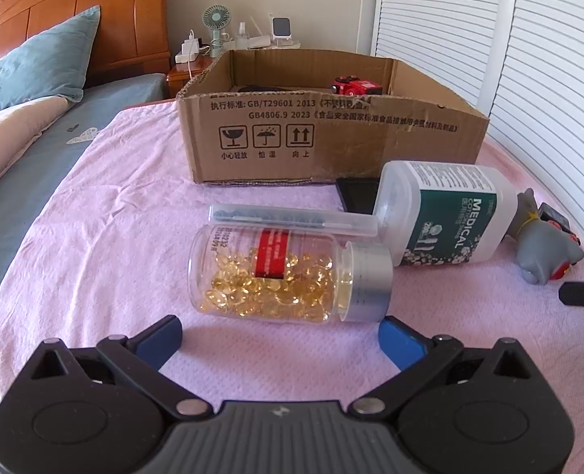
The image puts the surface at x=35, y=230 at a depth of 8 inches.
In this image, the depth of the surface at x=470, y=48 is roughly 22 inches.
The scene depth at the surface at x=122, y=247 is 7 inches.
